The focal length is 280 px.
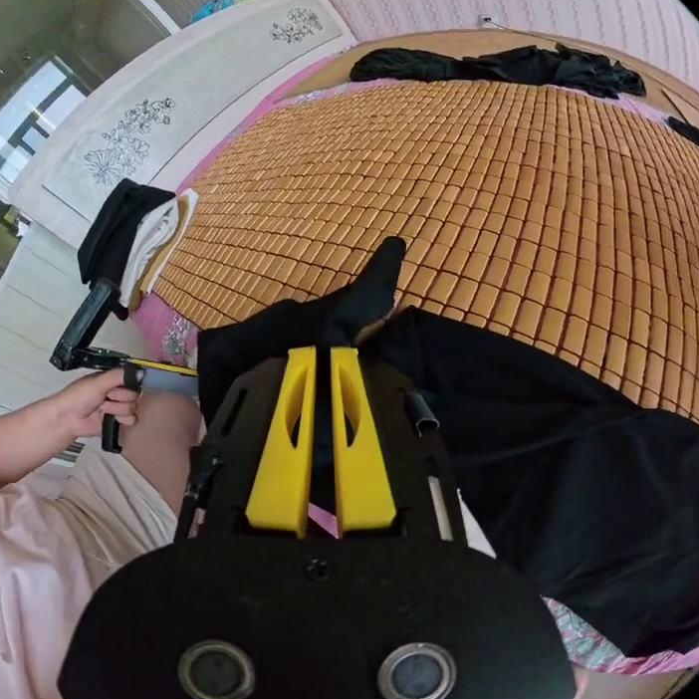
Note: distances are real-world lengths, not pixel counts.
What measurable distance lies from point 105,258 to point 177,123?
2.374 feet

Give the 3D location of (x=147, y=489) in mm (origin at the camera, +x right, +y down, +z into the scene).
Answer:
(-263, 188, 281)

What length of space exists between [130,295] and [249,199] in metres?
0.390

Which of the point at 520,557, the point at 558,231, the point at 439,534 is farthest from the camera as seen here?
the point at 558,231

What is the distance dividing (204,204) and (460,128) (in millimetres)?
673

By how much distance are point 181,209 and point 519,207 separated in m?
0.768

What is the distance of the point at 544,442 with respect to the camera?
0.200m

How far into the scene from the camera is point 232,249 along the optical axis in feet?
1.589

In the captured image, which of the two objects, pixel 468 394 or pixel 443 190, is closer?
pixel 468 394

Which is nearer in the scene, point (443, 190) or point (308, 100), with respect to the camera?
point (443, 190)

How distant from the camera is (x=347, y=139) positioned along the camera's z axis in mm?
516

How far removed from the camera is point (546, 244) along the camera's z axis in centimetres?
27.7

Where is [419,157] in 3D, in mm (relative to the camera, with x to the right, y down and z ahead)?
(127, -325, 409)

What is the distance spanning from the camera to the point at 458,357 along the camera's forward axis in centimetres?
25.7

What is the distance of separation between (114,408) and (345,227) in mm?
392

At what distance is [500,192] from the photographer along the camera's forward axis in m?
0.329

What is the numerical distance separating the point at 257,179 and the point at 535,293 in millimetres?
643

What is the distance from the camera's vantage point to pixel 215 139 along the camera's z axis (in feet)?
2.908

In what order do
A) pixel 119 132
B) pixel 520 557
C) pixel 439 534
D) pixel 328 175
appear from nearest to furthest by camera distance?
pixel 439 534
pixel 520 557
pixel 328 175
pixel 119 132

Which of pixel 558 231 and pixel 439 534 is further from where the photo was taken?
pixel 558 231

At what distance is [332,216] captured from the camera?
41.8 cm

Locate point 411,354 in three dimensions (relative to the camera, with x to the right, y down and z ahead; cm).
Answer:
(6.0, 0.5, 26.6)

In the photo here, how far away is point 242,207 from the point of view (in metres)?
0.550
